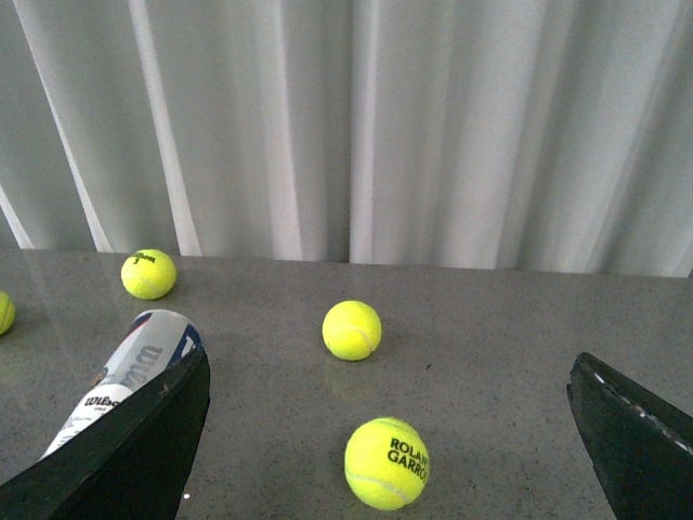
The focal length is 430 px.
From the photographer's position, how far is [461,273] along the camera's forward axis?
0.681 metres

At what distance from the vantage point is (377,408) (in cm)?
44.1

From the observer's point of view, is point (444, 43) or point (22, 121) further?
point (22, 121)

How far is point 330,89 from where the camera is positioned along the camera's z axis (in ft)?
1.913

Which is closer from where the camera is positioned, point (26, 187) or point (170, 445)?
point (170, 445)

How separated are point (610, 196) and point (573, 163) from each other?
0.232ft

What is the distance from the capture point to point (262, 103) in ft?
1.907

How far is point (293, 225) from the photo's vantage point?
67.3cm

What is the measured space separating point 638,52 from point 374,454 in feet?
1.823

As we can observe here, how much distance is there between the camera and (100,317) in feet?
1.875

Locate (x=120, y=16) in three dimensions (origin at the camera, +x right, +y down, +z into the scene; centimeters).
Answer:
(-28.7, -31.5, 54.2)

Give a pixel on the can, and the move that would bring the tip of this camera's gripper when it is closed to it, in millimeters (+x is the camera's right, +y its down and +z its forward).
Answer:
(126, 373), offset (-181, 62, 235)

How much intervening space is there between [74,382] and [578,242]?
710mm

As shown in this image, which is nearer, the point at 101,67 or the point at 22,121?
the point at 101,67

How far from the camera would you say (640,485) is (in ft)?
0.257

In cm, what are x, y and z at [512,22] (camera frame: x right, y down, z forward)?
(19.7, -28.9, 50.7)

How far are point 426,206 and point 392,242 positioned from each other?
0.076 meters

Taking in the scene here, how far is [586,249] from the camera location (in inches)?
26.26
